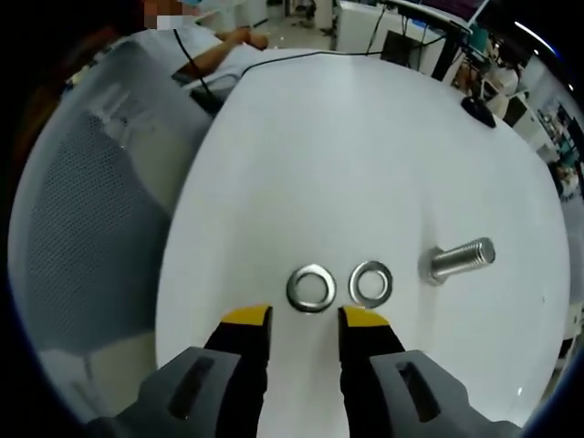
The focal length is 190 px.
Would a 2 cm slot accommodate the small washer at (x=311, y=269) widthwise? Yes or no?
No
